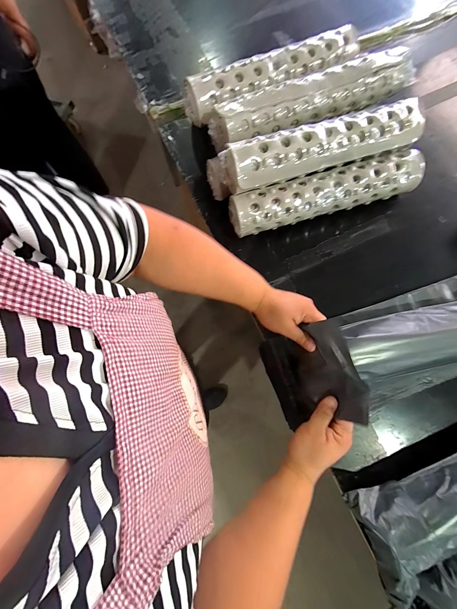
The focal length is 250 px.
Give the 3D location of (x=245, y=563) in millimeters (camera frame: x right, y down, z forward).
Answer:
(20, 301, 291)

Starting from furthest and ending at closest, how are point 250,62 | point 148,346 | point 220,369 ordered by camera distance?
1. point 220,369
2. point 250,62
3. point 148,346

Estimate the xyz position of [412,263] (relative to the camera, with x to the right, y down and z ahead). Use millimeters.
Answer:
(395, -88, 538)

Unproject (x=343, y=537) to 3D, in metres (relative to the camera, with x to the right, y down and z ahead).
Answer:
(0.577, 1.175, 1.262)

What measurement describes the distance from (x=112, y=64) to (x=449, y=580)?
122.52 inches

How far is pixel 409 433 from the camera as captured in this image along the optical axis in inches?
18.56

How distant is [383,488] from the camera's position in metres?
0.407

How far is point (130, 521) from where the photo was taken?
0.184 metres

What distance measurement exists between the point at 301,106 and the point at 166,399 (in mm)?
583

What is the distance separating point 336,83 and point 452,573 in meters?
0.844

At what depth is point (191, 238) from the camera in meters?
0.351

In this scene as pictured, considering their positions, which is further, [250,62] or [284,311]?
[250,62]

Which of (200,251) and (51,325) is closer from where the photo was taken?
(51,325)

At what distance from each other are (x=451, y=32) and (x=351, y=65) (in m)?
0.575

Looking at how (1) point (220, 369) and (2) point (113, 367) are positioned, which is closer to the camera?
(2) point (113, 367)

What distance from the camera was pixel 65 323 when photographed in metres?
0.191

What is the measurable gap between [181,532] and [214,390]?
112.4 cm

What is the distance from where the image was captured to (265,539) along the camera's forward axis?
0.998 feet

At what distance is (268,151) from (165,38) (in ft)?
2.139

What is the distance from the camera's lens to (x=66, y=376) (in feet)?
0.585

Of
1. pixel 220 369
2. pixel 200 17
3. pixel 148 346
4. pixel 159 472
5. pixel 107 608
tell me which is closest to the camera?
pixel 107 608

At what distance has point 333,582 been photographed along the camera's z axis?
1.141 m

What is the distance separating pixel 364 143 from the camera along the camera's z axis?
49.0cm
